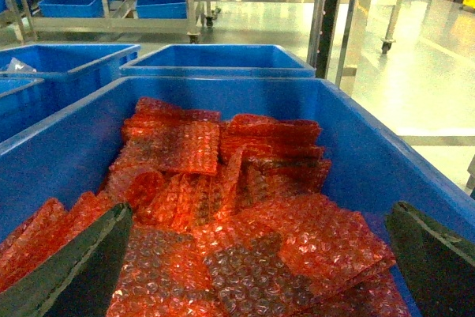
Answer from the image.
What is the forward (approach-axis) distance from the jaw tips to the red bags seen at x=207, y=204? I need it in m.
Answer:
0.179
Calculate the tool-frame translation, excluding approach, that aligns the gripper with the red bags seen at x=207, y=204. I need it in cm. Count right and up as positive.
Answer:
-3.3, -15.7
